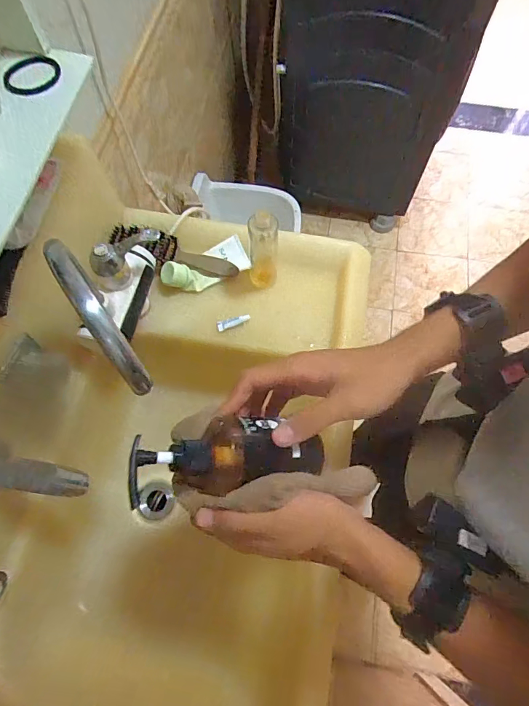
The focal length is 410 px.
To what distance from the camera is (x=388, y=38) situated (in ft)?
3.616

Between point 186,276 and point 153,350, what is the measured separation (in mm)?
130

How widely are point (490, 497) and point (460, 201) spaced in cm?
177.5

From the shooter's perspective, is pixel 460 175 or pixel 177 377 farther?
pixel 460 175

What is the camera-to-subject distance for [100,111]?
742 millimetres

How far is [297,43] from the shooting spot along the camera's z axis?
1174 millimetres

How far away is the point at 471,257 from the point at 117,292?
153.1 cm

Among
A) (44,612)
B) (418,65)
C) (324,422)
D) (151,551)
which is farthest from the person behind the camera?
(418,65)

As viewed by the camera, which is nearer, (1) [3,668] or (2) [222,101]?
(1) [3,668]

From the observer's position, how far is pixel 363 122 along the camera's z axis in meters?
1.357

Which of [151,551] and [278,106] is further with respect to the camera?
[278,106]

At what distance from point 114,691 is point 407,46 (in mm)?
1482

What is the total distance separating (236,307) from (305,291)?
0.394 ft

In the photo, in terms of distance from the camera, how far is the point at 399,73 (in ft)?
3.886

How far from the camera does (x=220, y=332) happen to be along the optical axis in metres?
0.648

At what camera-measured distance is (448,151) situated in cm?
181.4

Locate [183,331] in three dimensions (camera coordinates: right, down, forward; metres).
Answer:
(-0.127, -0.034, 0.649)

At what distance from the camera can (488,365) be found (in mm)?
329

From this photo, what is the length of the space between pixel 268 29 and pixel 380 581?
1.704 metres

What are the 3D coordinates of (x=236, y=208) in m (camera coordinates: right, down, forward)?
(-0.092, -0.467, 1.336)

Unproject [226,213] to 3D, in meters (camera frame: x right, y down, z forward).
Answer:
(-0.123, -0.452, 1.348)

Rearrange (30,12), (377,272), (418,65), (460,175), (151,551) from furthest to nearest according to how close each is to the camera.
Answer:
(460,175)
(377,272)
(418,65)
(151,551)
(30,12)

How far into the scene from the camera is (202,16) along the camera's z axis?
4.218 ft
